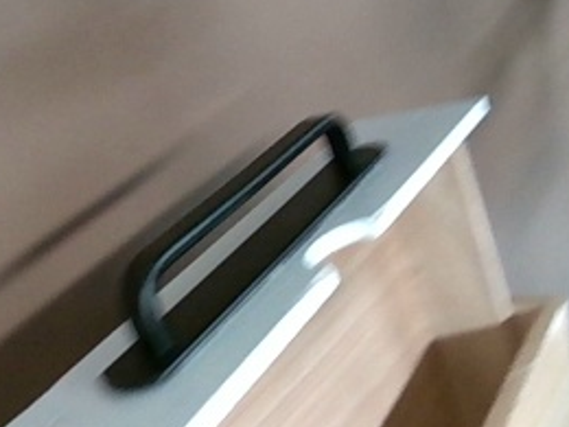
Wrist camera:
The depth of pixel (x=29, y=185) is 44.5 centimetres.
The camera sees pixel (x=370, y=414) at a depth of 49.6 centimetres.
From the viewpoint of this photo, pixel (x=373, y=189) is 39.5 centimetres away.
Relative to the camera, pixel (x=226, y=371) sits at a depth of 29.2 centimetres.
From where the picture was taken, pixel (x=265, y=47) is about 63.8 centimetres away.
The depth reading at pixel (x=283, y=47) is 65.8 centimetres.
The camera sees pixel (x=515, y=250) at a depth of 107.6 centimetres.
